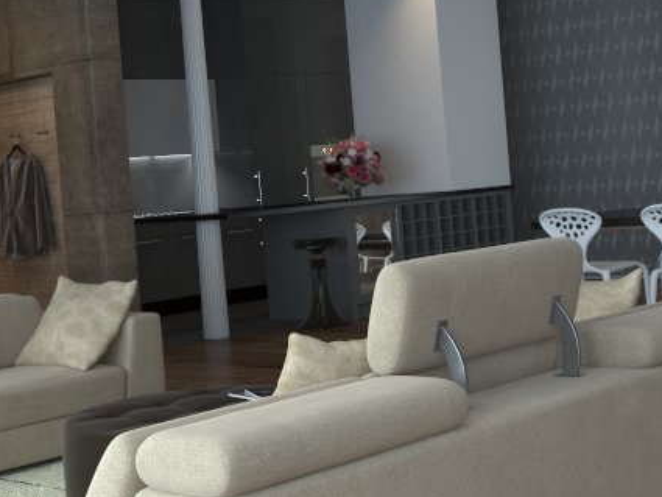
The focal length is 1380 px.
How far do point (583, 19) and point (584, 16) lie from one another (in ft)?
0.11

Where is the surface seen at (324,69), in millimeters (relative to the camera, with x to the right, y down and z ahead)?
(-67, -1838, 14139)

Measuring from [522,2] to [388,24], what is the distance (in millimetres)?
1852

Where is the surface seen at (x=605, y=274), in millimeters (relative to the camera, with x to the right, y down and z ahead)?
(1682, 159, 8704)

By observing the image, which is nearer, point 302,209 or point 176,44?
point 302,209

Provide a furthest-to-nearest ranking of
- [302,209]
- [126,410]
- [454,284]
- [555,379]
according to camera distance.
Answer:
[302,209] > [126,410] > [555,379] > [454,284]

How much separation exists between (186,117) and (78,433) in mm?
8746

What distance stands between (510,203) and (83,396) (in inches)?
286

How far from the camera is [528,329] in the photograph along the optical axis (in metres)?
3.58

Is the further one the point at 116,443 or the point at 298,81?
the point at 298,81

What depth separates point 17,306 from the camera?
21.2ft

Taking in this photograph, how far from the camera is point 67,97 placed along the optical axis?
9.04 metres

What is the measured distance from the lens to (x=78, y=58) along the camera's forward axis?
8.93 m

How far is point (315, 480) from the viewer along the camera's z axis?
2650 millimetres

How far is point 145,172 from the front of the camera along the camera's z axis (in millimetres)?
13281

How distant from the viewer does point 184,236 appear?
1256 centimetres

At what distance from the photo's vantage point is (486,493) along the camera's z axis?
306 cm

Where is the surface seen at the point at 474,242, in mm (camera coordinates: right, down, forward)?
(1243, -59, 12226)

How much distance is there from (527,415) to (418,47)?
8.98 metres

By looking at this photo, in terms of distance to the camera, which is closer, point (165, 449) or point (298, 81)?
point (165, 449)

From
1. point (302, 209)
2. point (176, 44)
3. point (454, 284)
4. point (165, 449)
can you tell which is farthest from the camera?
point (176, 44)

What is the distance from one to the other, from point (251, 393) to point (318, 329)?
214 inches

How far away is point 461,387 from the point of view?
3040 mm
